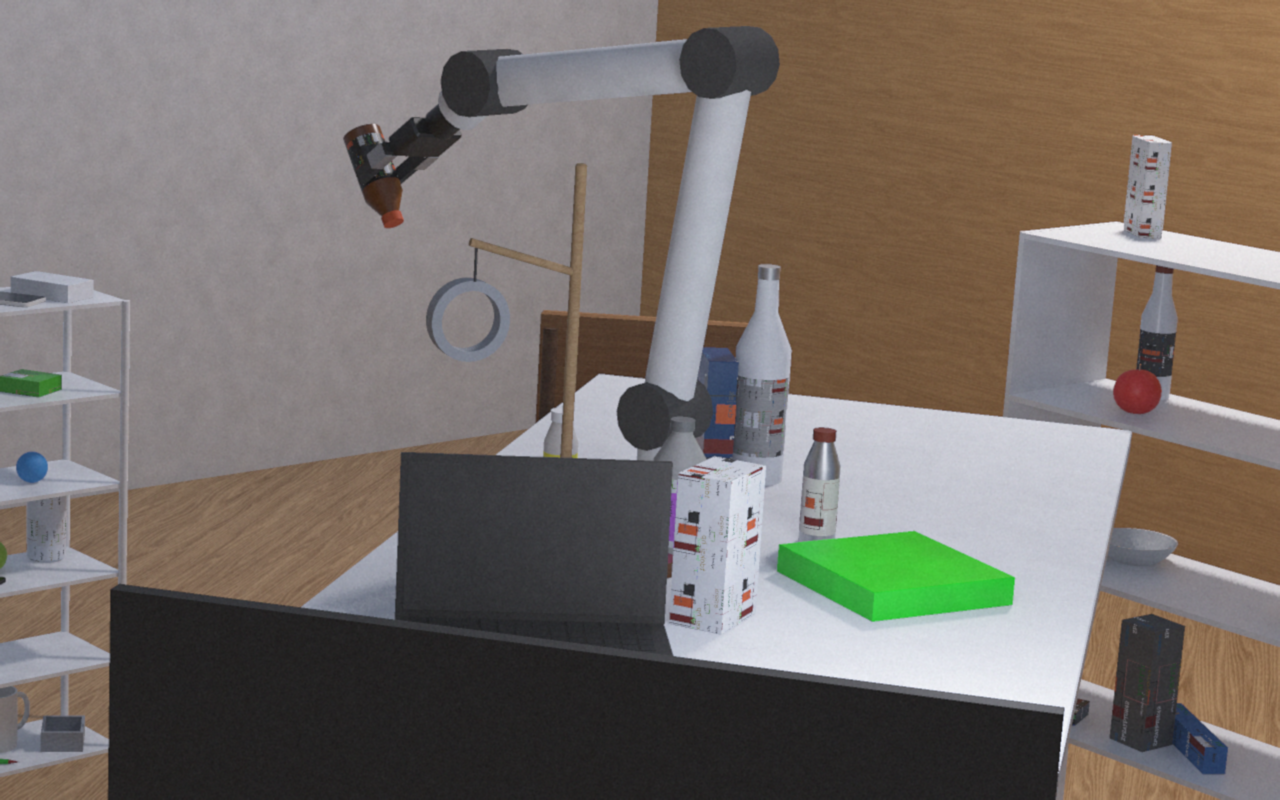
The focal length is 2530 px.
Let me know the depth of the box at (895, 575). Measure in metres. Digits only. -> 2.98
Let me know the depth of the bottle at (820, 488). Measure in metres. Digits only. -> 3.20
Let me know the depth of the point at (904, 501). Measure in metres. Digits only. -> 3.46
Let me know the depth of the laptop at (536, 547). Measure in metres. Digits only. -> 2.80
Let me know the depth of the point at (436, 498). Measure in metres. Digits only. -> 2.79
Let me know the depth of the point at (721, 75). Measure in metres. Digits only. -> 3.17
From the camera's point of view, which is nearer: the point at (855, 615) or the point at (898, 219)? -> point at (855, 615)
